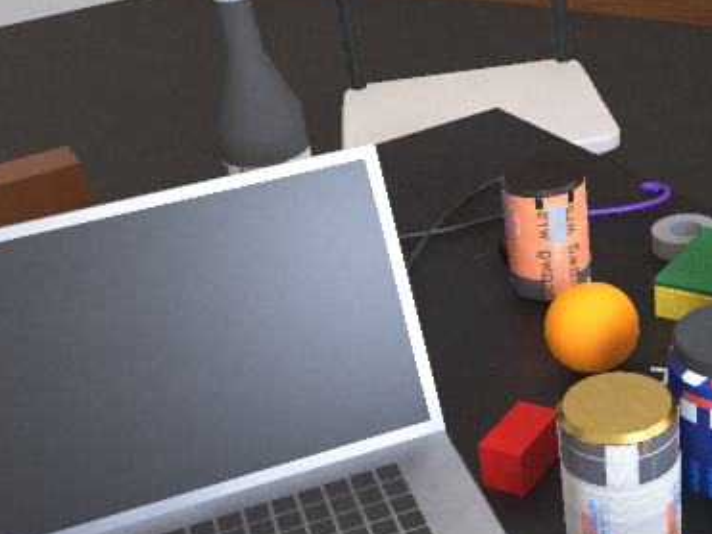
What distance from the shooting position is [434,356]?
0.940 m

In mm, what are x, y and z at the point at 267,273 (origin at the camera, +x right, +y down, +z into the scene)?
(-61, 5, 801)

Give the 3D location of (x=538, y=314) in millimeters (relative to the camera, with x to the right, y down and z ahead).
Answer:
(161, 41, 973)

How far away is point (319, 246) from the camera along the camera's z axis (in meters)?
0.806

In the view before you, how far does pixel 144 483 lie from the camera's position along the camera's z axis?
0.790m

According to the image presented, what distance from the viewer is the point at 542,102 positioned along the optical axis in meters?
1.870

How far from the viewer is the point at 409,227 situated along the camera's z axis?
1.173 metres

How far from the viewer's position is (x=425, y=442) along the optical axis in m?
0.813

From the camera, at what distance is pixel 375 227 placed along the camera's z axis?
2.665 ft

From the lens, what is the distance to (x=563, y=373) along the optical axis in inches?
34.78

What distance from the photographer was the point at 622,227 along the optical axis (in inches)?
43.14
